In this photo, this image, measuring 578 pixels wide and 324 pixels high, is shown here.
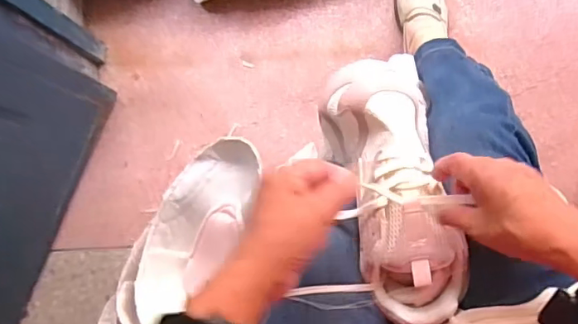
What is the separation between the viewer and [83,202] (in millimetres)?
977

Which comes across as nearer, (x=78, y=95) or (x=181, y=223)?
(x=181, y=223)

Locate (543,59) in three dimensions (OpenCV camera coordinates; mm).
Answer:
(448, -183, 862)

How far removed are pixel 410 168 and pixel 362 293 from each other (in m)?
0.121

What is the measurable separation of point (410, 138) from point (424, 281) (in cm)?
13.4

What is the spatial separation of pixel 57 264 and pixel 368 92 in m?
0.693

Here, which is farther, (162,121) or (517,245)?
(162,121)

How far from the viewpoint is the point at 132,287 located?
0.605m

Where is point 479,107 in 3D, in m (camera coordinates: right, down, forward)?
(0.200, -0.057, 0.526)

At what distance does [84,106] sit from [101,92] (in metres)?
0.034

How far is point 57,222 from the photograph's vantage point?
96.0cm

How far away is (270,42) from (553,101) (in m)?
0.510

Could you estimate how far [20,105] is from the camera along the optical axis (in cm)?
82.9

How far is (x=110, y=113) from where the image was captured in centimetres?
99.2

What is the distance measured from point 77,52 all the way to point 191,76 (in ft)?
0.583

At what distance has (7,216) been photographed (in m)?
0.857

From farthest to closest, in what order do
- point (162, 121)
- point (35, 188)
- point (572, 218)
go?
point (162, 121) > point (35, 188) > point (572, 218)

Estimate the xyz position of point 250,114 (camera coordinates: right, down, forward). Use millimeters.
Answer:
(-58, -81, 952)

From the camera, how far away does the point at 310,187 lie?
389 millimetres

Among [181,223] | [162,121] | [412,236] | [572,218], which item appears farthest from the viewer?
[162,121]

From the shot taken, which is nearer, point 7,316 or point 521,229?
point 521,229

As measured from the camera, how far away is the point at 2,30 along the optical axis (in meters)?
0.786

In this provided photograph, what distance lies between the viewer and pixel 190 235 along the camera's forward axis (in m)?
0.616
